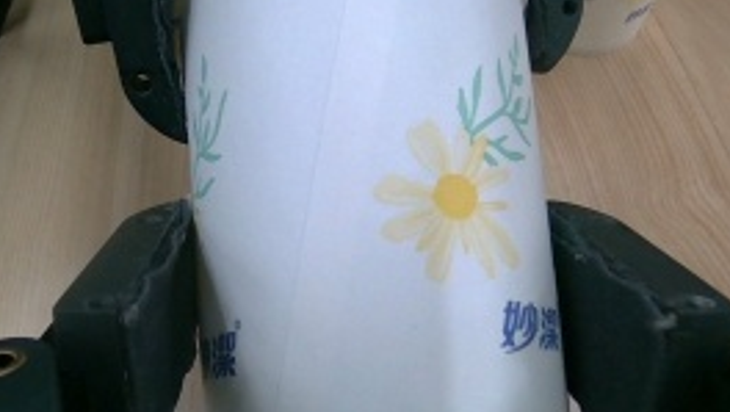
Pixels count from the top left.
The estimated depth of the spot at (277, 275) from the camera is 0.069 metres.
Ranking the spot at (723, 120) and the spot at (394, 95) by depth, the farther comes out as the spot at (723, 120).
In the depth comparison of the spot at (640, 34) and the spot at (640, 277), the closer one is the spot at (640, 277).
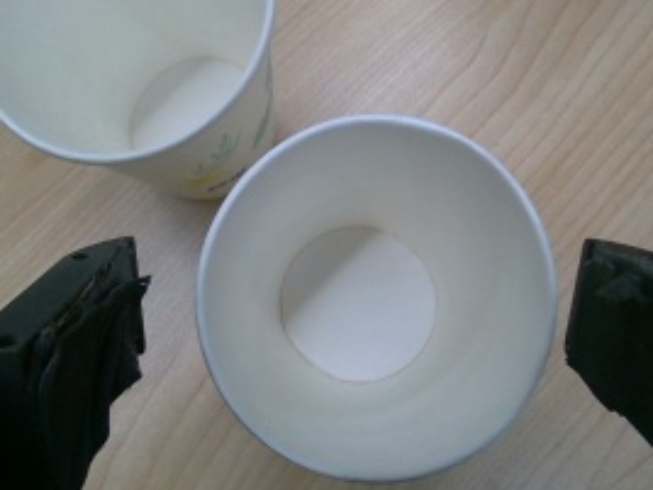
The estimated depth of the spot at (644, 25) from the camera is 0.195 metres.
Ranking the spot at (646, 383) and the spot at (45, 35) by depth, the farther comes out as the spot at (45, 35).
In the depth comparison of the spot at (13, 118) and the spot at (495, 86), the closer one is the spot at (13, 118).
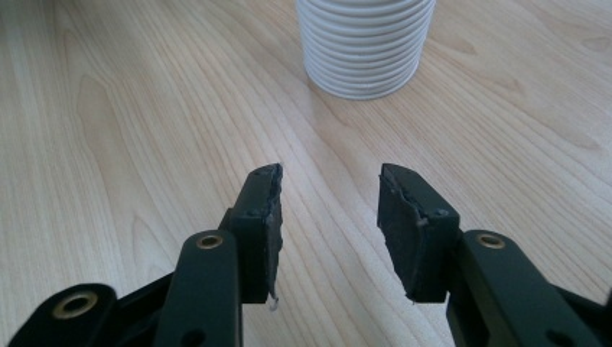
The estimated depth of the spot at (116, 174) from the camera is 0.187 metres.
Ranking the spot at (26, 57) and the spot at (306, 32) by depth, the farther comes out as the spot at (26, 57).
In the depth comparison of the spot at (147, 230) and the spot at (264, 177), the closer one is the spot at (264, 177).
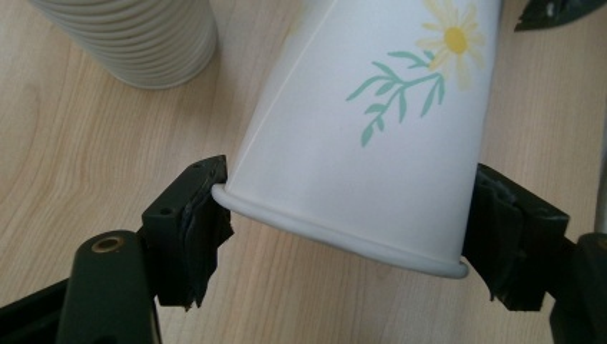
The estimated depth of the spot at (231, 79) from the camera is 0.188 metres.
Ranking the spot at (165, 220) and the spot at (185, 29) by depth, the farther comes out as the spot at (185, 29).
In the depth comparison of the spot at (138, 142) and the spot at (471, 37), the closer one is the spot at (471, 37).
